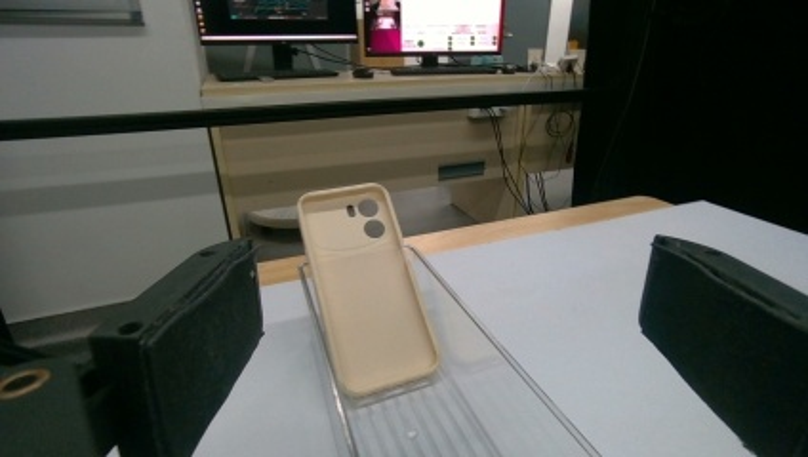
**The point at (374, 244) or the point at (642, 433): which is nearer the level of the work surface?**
The point at (642, 433)

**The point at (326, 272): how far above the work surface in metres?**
0.067 m

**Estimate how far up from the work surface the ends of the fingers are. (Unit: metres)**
0.180 m

